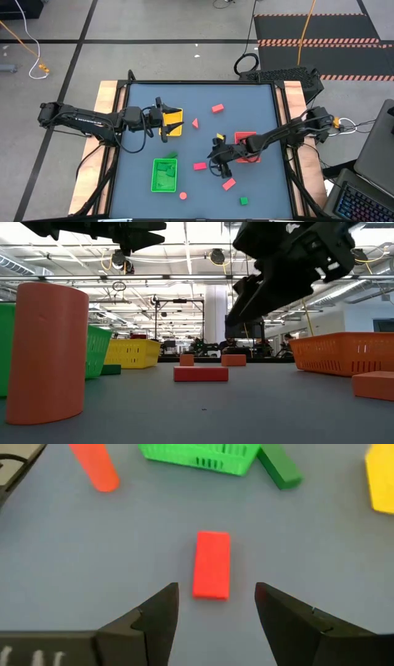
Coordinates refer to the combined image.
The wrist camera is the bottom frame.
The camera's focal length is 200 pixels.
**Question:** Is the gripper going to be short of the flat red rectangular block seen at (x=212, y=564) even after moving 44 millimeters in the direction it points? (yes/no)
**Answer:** yes

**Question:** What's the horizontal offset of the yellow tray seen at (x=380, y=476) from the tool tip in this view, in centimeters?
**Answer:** right: 18.3 centimeters

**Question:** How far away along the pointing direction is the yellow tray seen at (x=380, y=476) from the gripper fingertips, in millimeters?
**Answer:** 131 millimeters

